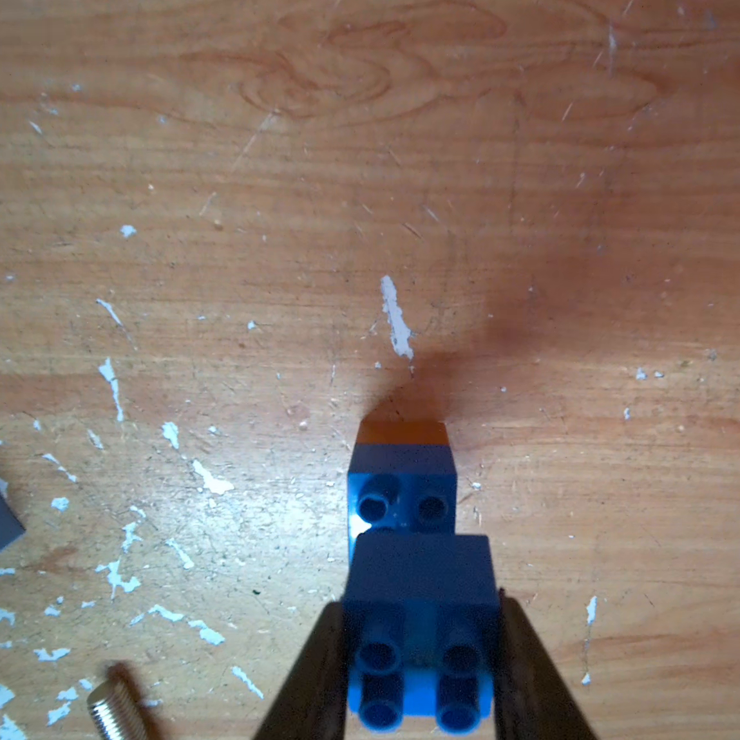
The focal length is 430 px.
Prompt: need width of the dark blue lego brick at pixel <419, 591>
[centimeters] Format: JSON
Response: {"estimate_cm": 3}

